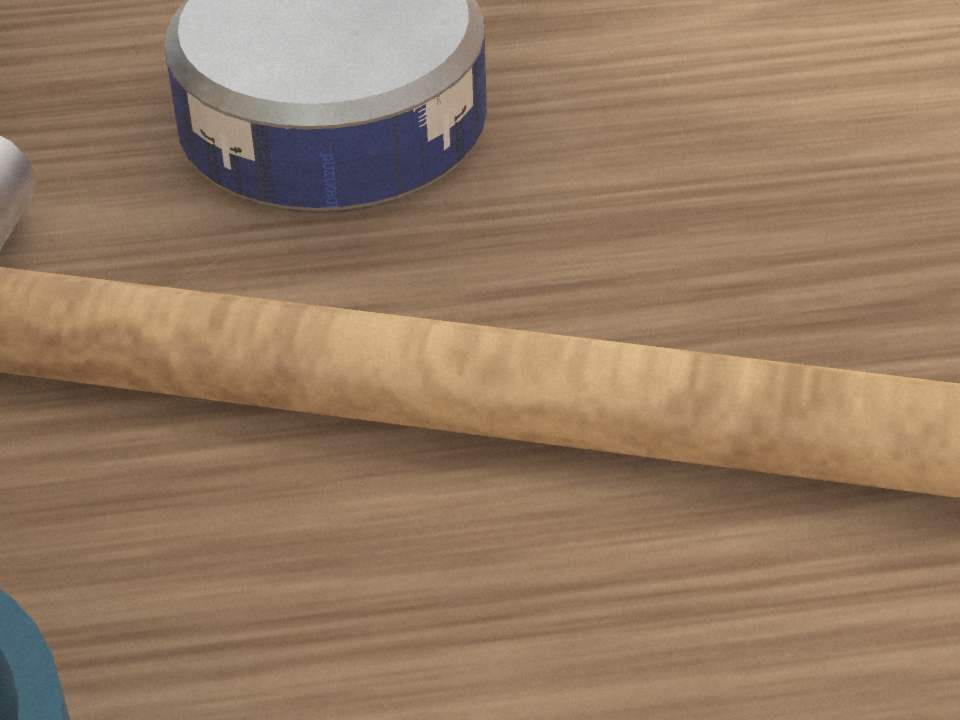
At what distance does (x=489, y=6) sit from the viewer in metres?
0.594

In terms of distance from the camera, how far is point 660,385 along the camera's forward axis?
0.437 meters

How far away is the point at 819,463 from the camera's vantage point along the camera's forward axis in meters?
0.434

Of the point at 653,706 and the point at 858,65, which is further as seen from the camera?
the point at 858,65

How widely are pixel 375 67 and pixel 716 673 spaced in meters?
0.188

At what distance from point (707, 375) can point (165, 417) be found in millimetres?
128

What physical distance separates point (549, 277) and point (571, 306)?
0.012 meters

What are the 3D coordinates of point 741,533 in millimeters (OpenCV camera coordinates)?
(57, 38, 437)

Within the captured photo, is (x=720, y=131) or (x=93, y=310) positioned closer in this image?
(x=93, y=310)

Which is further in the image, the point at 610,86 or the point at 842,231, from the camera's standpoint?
the point at 610,86

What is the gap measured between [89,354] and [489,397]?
0.309 ft

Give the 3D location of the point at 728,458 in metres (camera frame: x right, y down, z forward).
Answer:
(0.055, 0.022, 0.439)

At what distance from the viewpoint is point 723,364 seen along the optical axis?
440 mm

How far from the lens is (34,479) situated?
0.454 meters

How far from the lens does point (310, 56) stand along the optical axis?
51.5 centimetres

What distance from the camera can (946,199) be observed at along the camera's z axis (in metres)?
0.521

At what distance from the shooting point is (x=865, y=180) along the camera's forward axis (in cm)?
52.8
